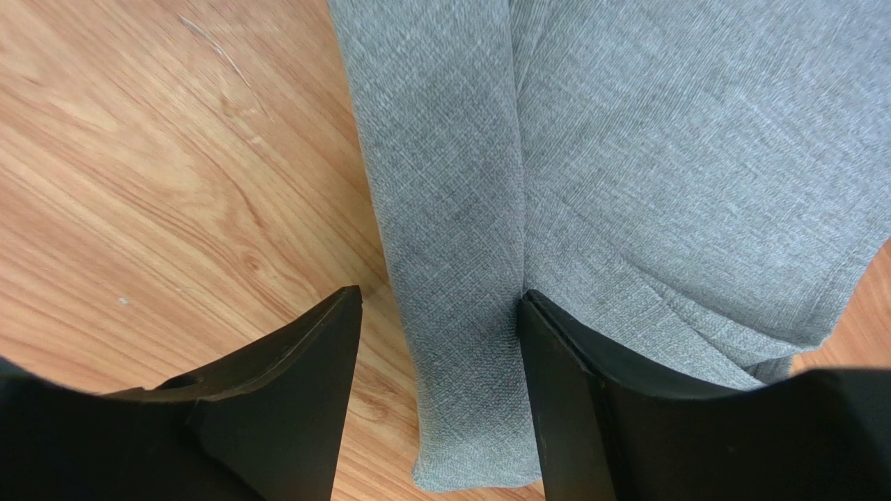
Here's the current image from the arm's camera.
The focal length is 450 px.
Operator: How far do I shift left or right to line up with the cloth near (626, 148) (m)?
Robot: 0.064 m right
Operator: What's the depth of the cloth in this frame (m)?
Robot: 0.152 m
